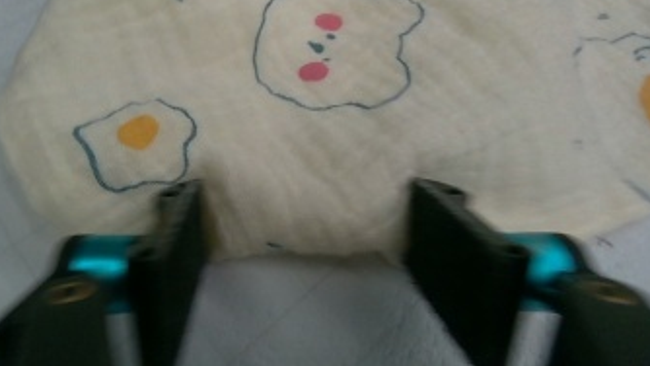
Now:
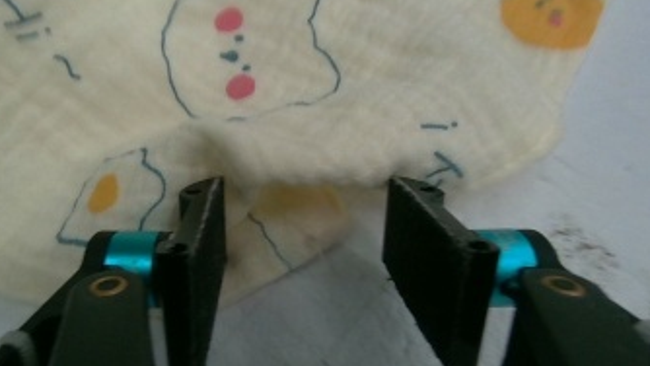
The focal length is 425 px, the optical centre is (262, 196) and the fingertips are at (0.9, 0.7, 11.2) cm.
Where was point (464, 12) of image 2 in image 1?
[597, 75]
